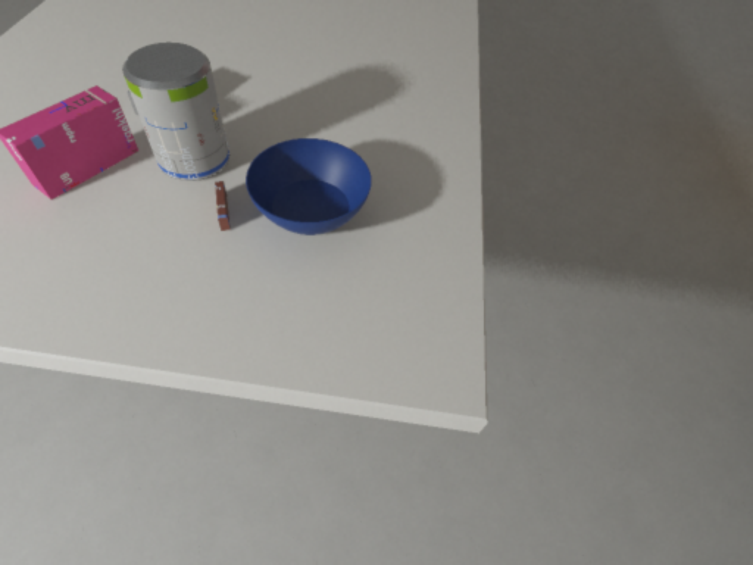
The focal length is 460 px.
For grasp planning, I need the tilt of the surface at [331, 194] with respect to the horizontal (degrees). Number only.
1
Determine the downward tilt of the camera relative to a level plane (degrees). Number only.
54
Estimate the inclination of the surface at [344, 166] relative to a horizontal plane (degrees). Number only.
62
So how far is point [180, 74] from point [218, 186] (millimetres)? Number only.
102
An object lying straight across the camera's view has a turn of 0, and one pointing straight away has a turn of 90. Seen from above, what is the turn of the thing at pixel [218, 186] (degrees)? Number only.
76
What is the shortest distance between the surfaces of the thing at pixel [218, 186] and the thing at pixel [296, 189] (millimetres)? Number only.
29
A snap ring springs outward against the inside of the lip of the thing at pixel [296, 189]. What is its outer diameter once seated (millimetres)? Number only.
115
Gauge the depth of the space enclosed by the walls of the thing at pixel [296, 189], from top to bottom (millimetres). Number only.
37
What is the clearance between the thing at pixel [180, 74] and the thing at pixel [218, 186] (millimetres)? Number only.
24
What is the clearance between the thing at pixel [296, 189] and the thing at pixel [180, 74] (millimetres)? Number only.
50
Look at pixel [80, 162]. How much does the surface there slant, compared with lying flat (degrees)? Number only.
90
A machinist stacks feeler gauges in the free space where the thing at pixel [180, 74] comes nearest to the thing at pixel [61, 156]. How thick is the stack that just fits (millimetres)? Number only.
25
